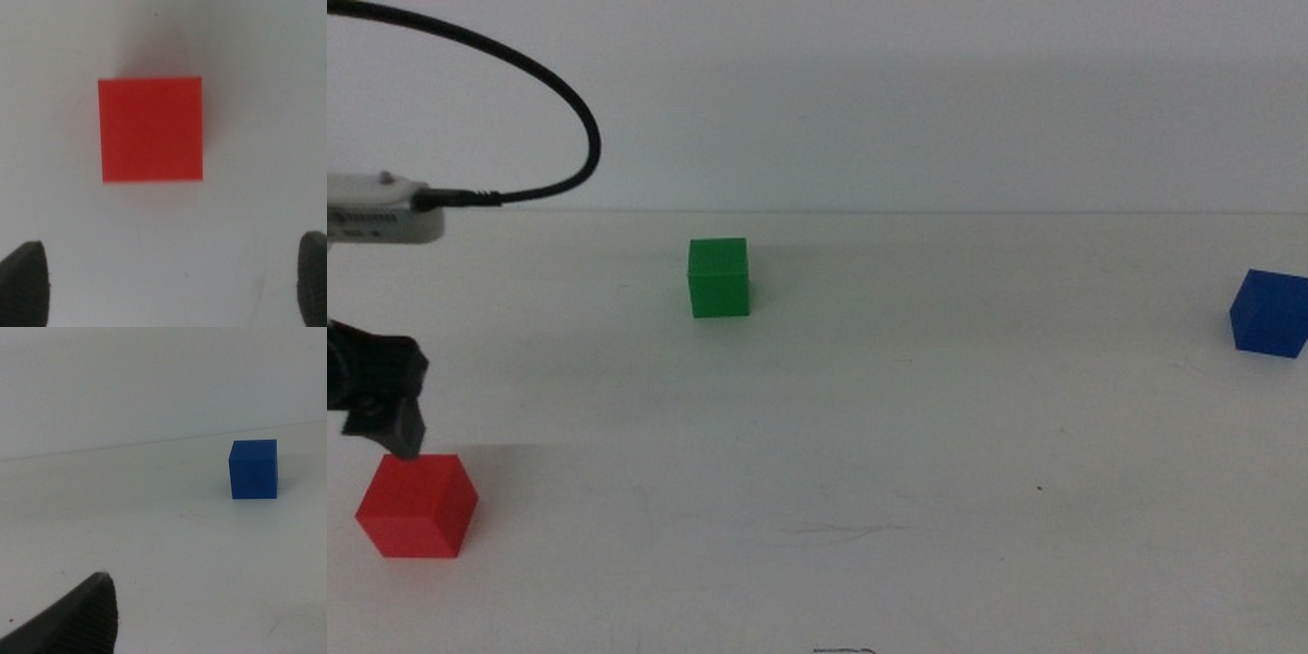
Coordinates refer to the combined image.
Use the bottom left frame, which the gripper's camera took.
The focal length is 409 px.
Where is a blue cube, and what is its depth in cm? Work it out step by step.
Location: (252, 469)
Edges: (253, 439), (253, 498)
Size in pixels = 498 - 439 = 59 px
Physical size ≈ 6.6 cm
Depth = focal length · physical size / size in pixels = 409 · 6.6 / 59 = 45.8 cm
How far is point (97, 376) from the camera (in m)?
0.585
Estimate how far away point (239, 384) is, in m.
0.604
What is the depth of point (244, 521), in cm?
41.9
